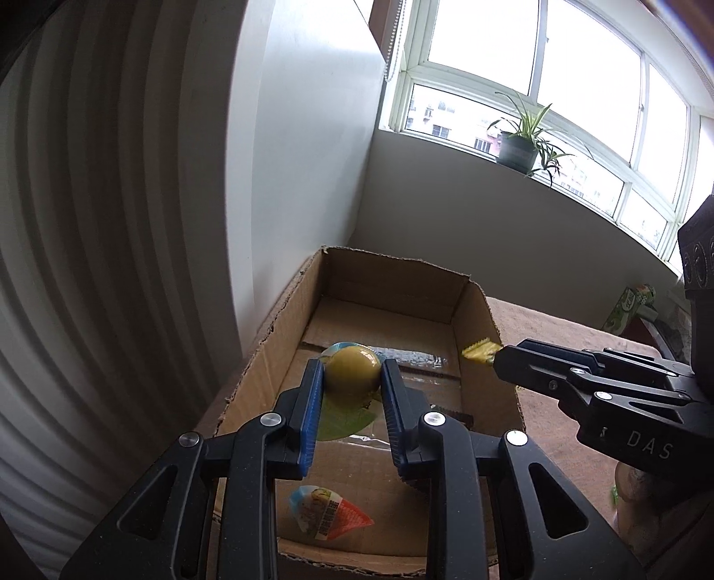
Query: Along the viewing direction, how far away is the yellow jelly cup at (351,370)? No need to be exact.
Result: 11 centimetres
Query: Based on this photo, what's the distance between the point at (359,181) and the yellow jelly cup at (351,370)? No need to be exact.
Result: 64 centimetres
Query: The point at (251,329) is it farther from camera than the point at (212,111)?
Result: yes
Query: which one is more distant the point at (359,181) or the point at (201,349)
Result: the point at (359,181)
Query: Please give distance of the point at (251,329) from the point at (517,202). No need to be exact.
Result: 79 centimetres
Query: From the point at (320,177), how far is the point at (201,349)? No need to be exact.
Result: 27 centimetres
